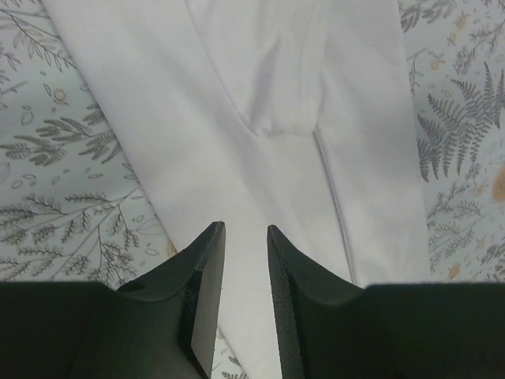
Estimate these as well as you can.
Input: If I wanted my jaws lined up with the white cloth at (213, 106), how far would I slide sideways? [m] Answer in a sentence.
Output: The arm's lateral step to align the jaws with the white cloth at (213, 106) is 0.023 metres left.
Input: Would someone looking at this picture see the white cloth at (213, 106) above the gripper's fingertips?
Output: Yes.
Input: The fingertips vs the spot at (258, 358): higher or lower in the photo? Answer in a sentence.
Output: In the photo, the fingertips appear higher than the spot at (258, 358).
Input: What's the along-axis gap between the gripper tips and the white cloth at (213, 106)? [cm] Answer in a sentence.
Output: Looking down the gripper's axis, the fingertips are behind the white cloth at (213, 106) by 10.5 centimetres.
